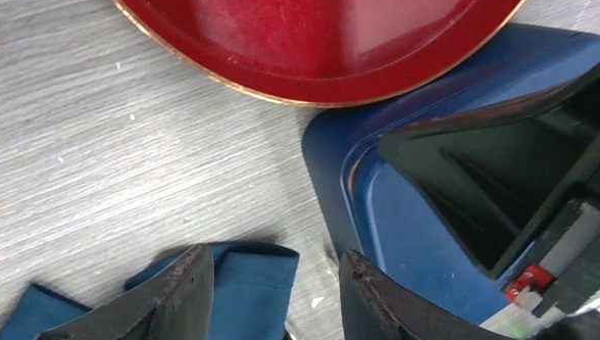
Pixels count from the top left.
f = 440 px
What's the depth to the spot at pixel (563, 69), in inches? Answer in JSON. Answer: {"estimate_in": 10.0}
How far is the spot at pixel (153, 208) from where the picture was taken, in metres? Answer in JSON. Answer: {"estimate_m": 0.257}
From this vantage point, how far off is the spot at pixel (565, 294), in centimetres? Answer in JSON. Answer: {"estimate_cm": 14.0}
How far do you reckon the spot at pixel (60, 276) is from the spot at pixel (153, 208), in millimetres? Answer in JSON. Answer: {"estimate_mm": 67}
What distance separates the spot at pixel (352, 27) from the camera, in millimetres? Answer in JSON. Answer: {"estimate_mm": 265}
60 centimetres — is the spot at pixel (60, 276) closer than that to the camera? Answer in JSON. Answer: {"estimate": true}
